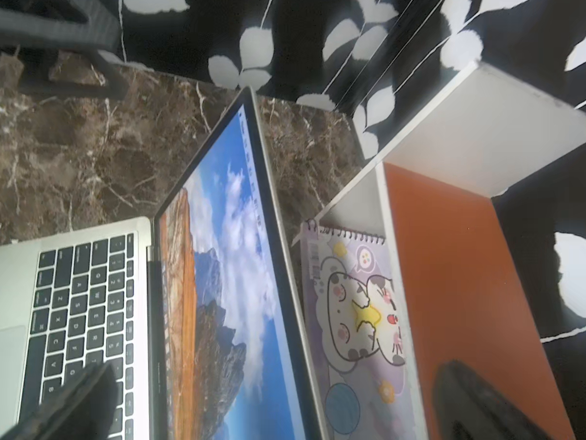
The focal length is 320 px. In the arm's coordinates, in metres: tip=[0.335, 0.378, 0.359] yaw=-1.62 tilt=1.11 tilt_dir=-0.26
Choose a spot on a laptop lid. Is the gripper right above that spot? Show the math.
Laptop lid: at (235, 418)
Where the gripper would land: (163, 412)
Gap right in the image ≈ 0.027 m
Gap up in the image ≈ -0.006 m
Image right, in the arm's axes = (cos(yaw), sin(yaw)) = (cos(-1.62), sin(-1.62)) = (-0.049, -0.999)
Image up, in the arm's axes = (-sin(yaw), cos(yaw)) = (0.999, -0.049)
Move = gap right × image right + gap up × image up = 0.027 × (-0.049, -0.999) + (-0.006) × (0.999, -0.049) = (-0.007, -0.027) m
Target = tip + move = (0.335, 0.378) + (-0.007, -0.027) = (0.328, 0.351) m
Distance to move = √((-0.007)² + (-0.027)²) = 0.028 m
Lined up (within 0.02 m)? 0.028 ≥ 0.02, so no
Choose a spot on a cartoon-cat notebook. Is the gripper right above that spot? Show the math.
Cartoon-cat notebook: at (354, 323)
Where the gripper would land: (163, 412)
Gap right in the image ≈ 0.187 m
Gap up in the image ≈ 0.082 m
Image right, in the arm's axes = (cos(yaw), sin(yaw)) = (cos(-1.62), sin(-1.62)) = (-0.049, -0.999)
Image up, in the arm's axes = (-sin(yaw), cos(yaw)) = (0.999, -0.049)
Move = gap right × image right + gap up × image up = 0.187 × (-0.049, -0.999) + 0.082 × (0.999, -0.049) = (0.073, -0.191) m
Target = tip + move = (0.335, 0.378) + (0.073, -0.191) = (0.408, 0.187) m
Distance to move = √(0.073² + (-0.191)²) = 0.204 m
Lined up (within 0.02 m)? 0.204 ≥ 0.02, so no
